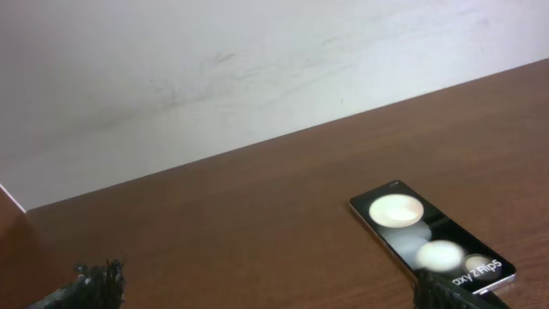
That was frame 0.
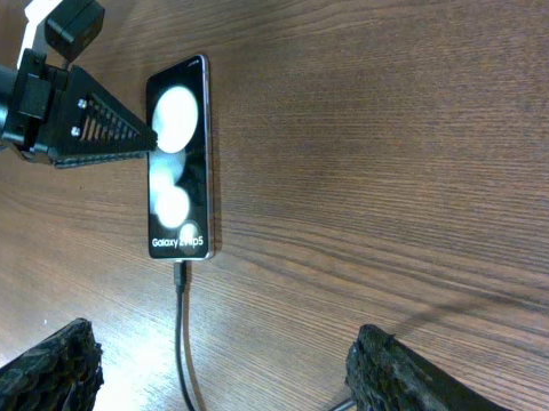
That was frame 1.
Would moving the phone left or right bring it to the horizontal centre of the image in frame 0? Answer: Left
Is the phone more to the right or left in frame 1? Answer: Left
